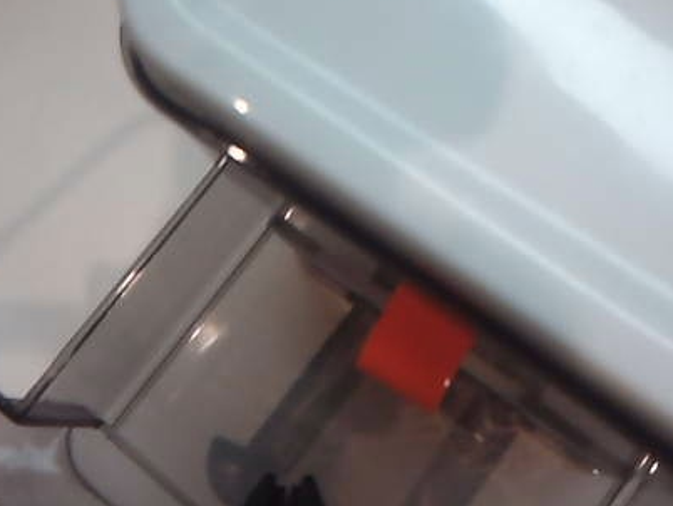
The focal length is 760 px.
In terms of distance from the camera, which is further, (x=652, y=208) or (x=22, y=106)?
(x=22, y=106)

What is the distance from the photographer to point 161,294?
275mm

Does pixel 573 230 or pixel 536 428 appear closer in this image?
pixel 573 230

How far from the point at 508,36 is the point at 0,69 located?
25.4 centimetres

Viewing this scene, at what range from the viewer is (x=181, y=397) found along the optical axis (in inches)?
10.47

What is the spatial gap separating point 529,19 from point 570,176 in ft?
0.08

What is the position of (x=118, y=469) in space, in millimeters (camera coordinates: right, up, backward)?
(-73, -72, -262)

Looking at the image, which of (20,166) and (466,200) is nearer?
(466,200)

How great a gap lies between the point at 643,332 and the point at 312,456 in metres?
0.17

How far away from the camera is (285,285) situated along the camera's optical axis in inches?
10.63

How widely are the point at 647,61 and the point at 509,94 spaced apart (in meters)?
0.02

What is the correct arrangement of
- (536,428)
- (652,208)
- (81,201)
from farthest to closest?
(81,201) → (536,428) → (652,208)

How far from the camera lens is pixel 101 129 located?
294 mm

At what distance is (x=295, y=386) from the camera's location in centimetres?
26.2

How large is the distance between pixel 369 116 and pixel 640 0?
0.143 feet

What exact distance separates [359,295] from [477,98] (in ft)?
0.53

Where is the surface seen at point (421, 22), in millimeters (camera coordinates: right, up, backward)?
(13, 35, -114)

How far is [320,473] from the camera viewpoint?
0.25 metres

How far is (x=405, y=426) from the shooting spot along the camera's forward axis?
0.25 meters

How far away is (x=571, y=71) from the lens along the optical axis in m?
0.11

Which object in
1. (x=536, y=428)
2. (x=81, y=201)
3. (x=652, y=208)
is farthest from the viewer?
(x=81, y=201)

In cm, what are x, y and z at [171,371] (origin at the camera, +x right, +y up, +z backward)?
(-5.7, -4.1, -26.9)

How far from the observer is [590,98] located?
0.11 m
